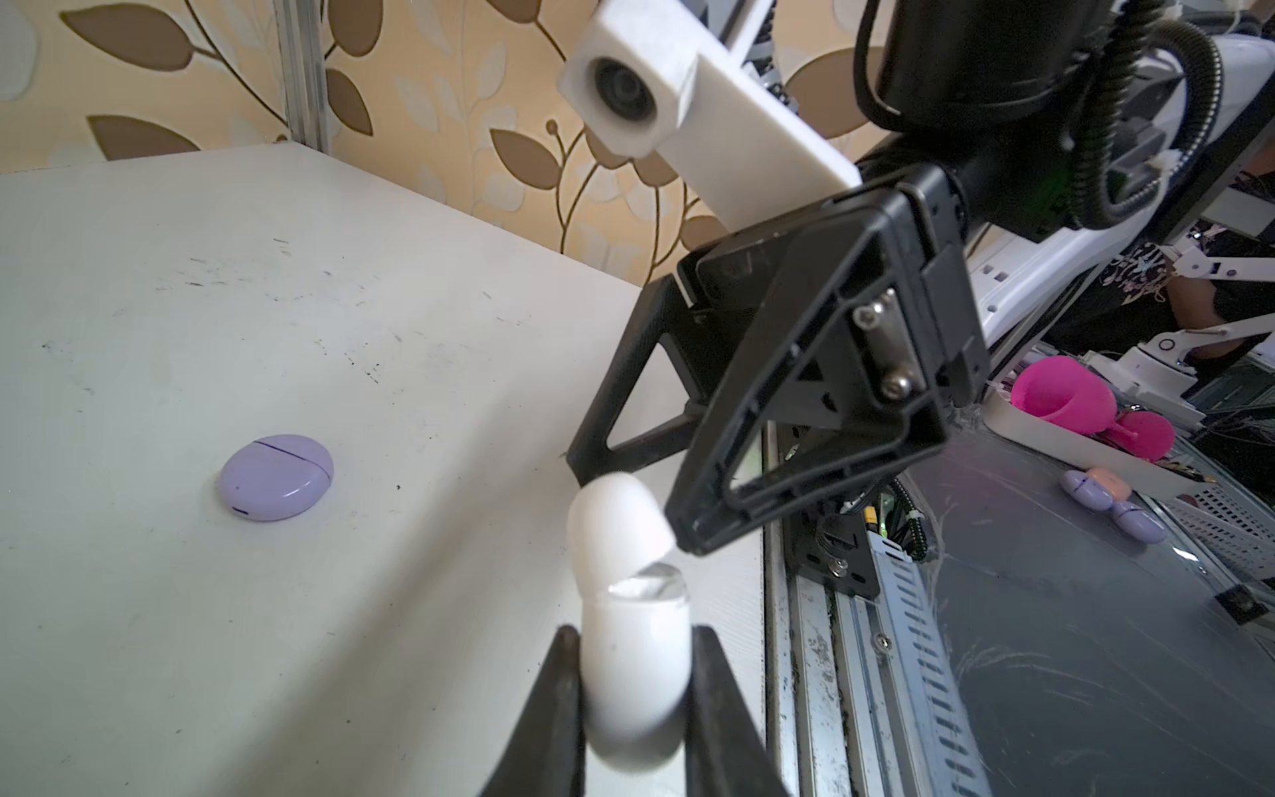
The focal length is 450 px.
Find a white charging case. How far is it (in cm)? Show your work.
Position in the image: (635, 676)
Endpoints: (579, 627), (690, 616)
Size in the image = sqrt((690 - 579)^2 + (627 - 616)^2) = 112 px
Real size ≈ 2.0 cm
Depth = focal length * real size / size in the image = 450 * 2.0 / 112 = 8.0 cm
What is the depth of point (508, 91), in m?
0.59
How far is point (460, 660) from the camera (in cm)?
21.9
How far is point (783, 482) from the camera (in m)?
0.11
